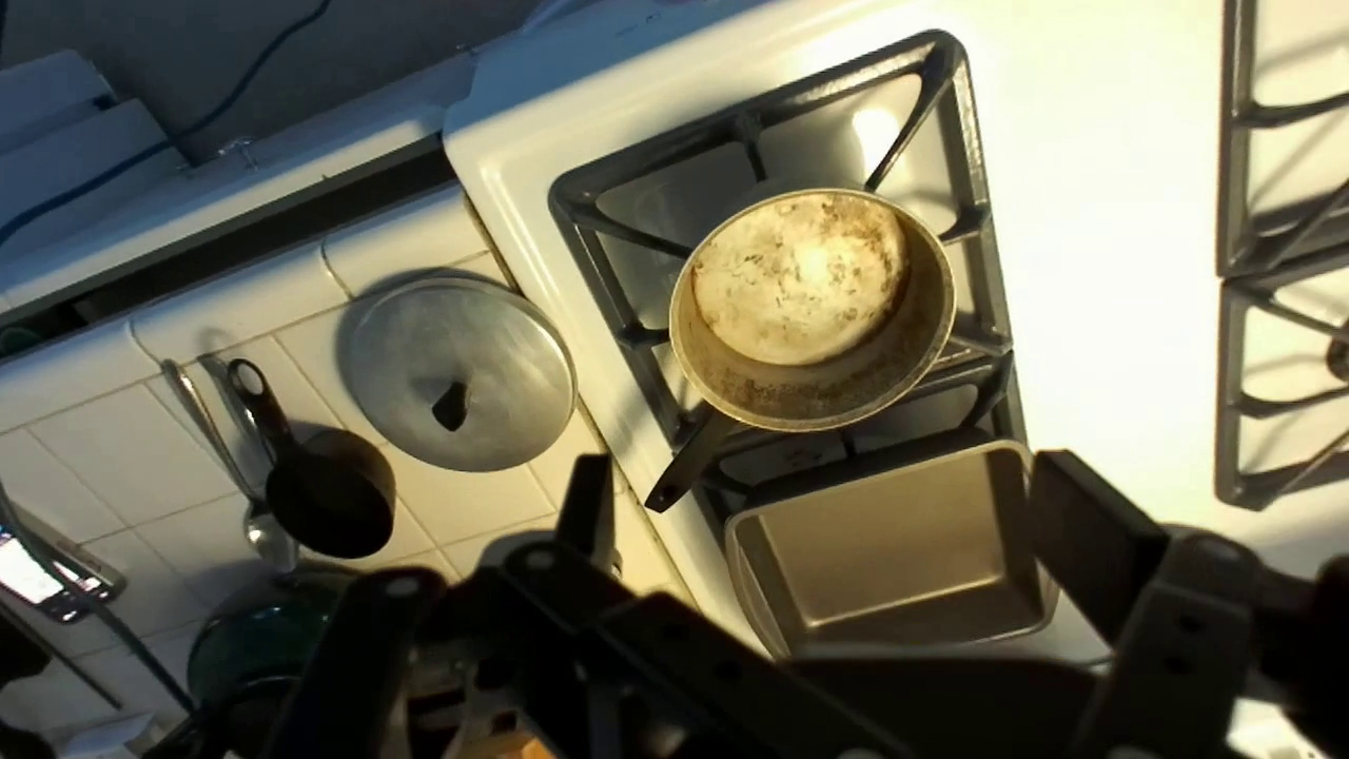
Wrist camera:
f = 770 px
Query: From the saucepan seen at (809, 307), how far is the metal lid seen at (473, 349)?
Result: 0.225m.
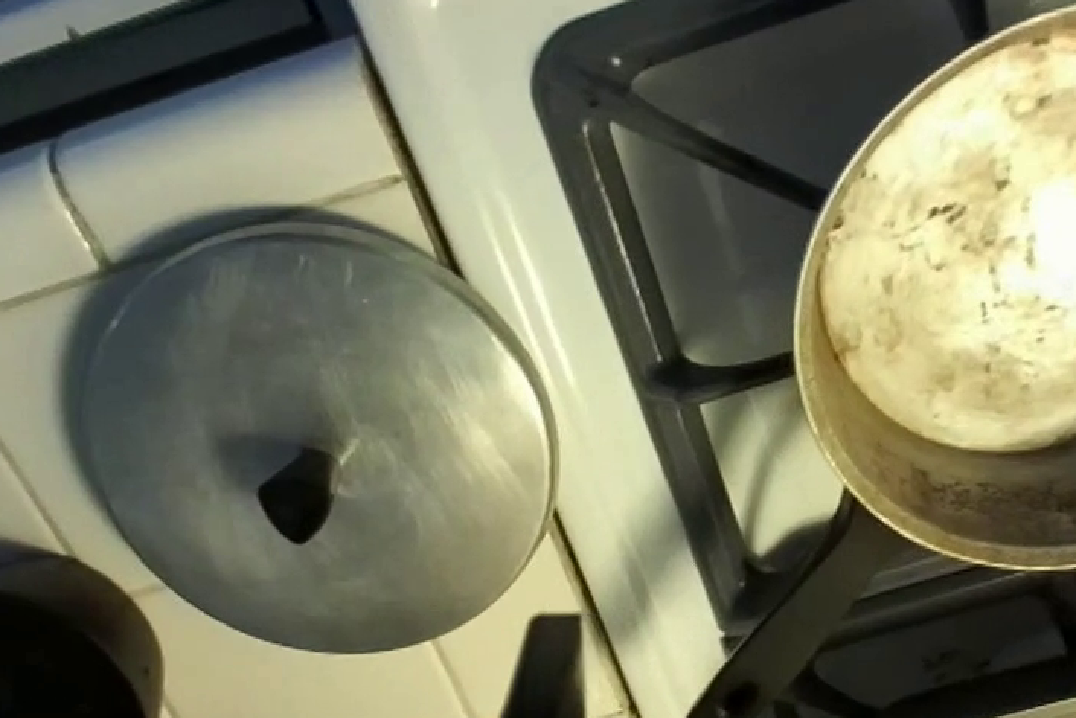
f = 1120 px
Query: From the pot seen at (1053, 246), how far is the black ladle-like pan seen at (17, 703)?
Result: 0.392m.
